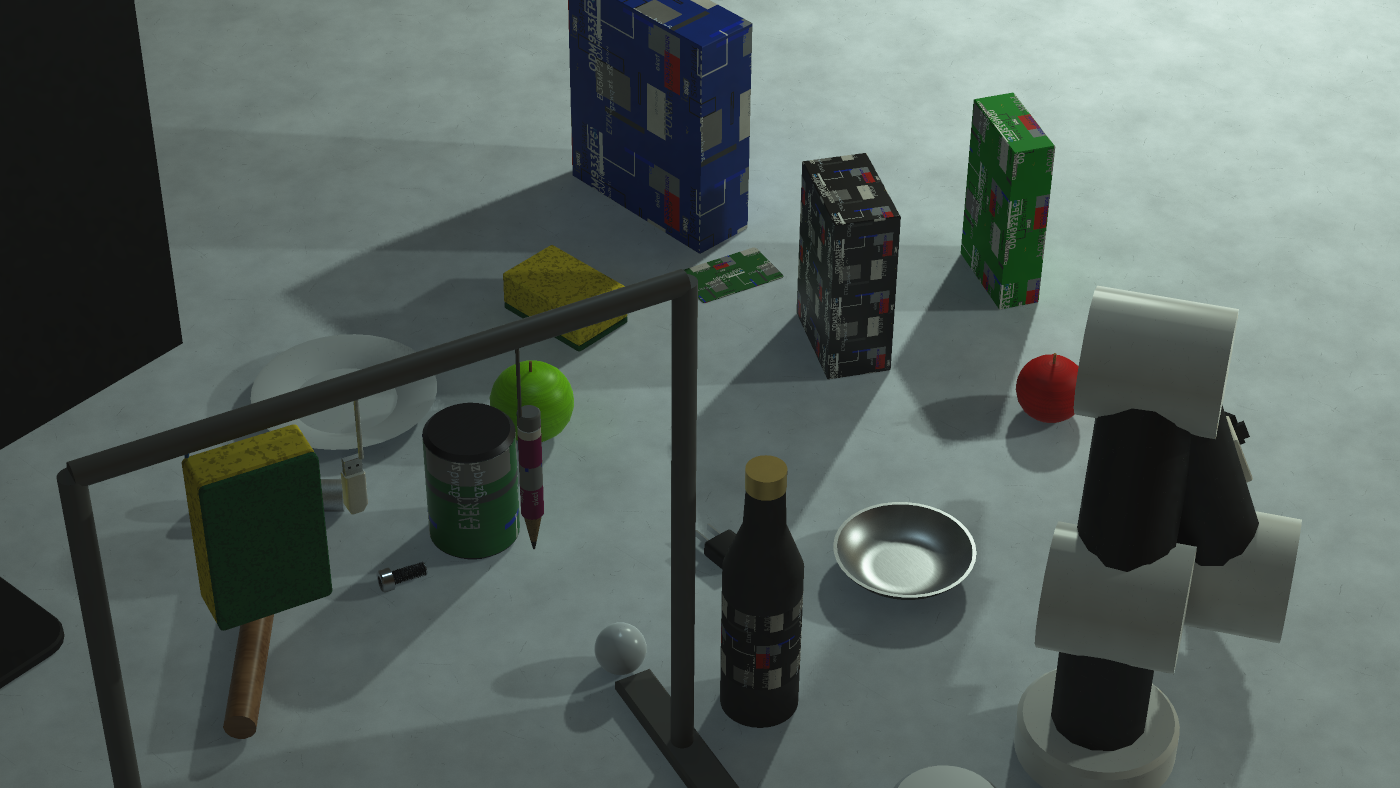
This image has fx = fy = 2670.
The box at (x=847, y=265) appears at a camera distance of 2.28 meters.
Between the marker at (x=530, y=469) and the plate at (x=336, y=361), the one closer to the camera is the marker.
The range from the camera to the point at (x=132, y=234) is 2.06 meters.
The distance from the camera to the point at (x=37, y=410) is 2.06 meters.
